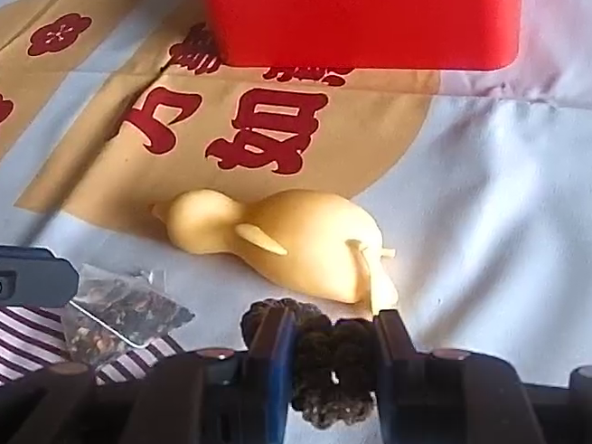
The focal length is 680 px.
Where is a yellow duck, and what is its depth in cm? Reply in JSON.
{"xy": [306, 241], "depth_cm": 25.9}
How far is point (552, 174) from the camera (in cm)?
29.7
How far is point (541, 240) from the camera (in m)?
0.28
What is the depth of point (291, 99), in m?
0.37
